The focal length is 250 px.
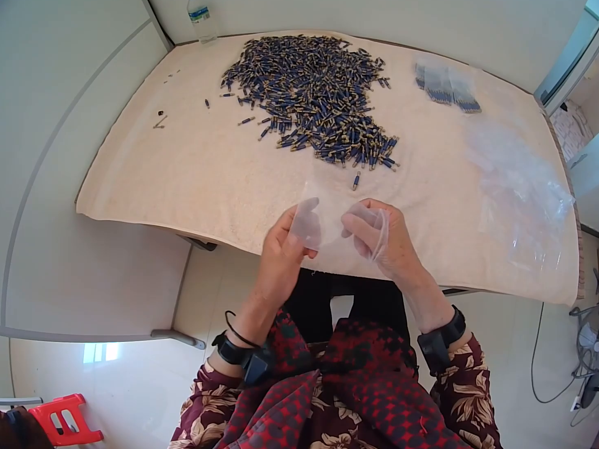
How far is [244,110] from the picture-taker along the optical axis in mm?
518

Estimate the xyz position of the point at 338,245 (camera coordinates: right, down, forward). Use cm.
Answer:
(6.0, 3.3, 38.8)

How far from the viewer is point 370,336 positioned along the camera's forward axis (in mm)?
472

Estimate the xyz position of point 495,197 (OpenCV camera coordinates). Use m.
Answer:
(0.388, -0.054, 0.385)

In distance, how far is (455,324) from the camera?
0.921 ft

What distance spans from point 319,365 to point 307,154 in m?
0.391

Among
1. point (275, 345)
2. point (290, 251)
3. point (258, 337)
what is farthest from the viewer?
point (275, 345)

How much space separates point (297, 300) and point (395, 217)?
0.436m

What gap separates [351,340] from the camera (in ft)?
1.521

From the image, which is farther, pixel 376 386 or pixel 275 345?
pixel 275 345

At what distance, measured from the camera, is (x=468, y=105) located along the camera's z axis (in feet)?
1.569

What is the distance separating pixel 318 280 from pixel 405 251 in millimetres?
402

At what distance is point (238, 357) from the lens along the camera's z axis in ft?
1.052

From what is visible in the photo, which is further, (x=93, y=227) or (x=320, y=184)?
(x=93, y=227)

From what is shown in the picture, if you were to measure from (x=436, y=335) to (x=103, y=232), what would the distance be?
101.9cm

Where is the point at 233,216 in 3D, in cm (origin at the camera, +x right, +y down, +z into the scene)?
(-11.5, -1.5, 43.0)

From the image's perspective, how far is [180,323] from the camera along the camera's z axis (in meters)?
1.105

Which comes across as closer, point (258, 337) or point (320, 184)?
point (258, 337)

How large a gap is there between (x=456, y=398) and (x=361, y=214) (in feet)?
0.969

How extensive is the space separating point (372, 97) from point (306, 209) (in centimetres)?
36.9

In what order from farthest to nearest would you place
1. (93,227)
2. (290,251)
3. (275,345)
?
(93,227) > (275,345) > (290,251)

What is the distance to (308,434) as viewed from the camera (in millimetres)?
193

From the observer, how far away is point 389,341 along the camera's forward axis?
487mm
